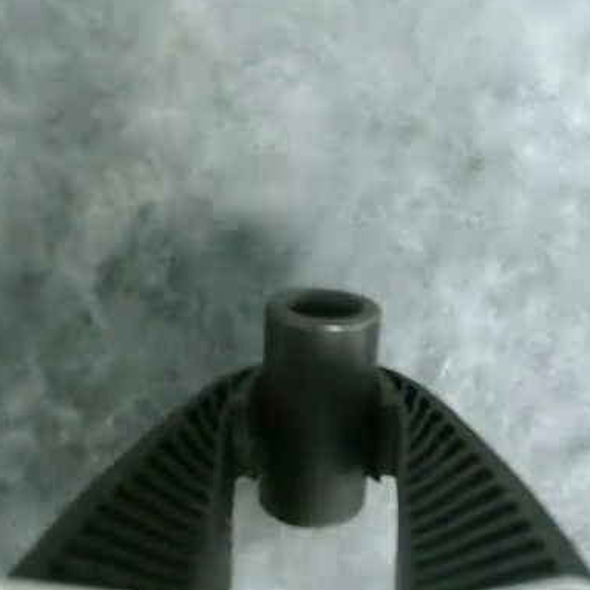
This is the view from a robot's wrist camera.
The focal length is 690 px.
the depth at the dark sleeve, in cm? Number only.
Answer: 10.7
width check, the dark sleeve vs 1 cm: is it wider
True or false?
Answer: True.
Give an estimate of the overall length of the dark sleeve. I need it in cm. Number only.
Answer: 3.9
